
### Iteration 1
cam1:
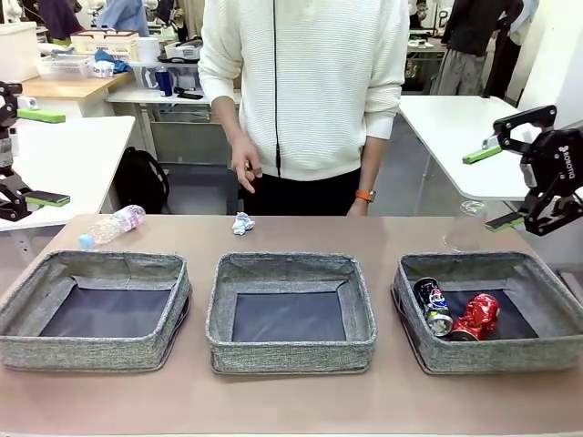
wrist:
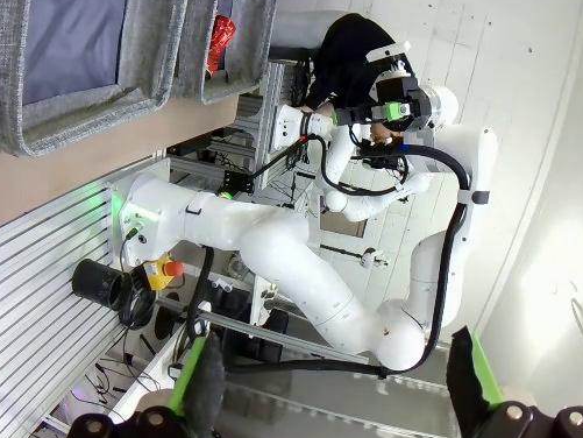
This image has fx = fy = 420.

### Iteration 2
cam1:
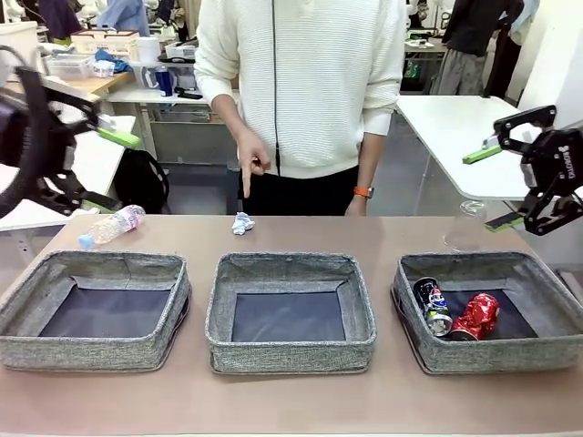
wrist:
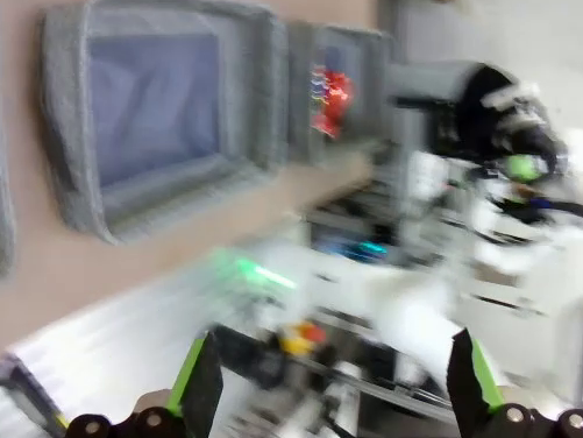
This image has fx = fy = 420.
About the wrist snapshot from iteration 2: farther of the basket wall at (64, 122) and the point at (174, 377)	point at (174, 377)
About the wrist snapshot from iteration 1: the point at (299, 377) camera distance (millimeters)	3330
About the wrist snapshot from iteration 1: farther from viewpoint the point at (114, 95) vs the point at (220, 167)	point at (220, 167)
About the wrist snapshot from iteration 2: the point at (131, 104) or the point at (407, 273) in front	point at (131, 104)
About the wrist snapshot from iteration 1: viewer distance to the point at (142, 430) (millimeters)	93
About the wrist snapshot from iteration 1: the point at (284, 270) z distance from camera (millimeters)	791
